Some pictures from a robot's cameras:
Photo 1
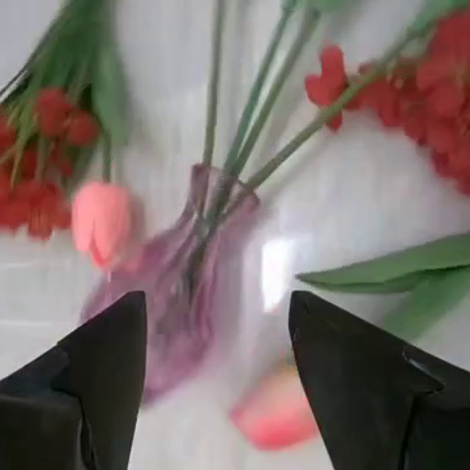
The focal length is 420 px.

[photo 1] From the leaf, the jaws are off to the left as seen in the photo.
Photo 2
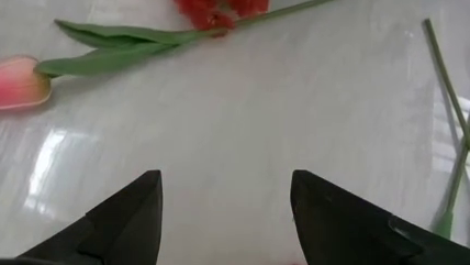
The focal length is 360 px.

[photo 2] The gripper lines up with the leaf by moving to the left.
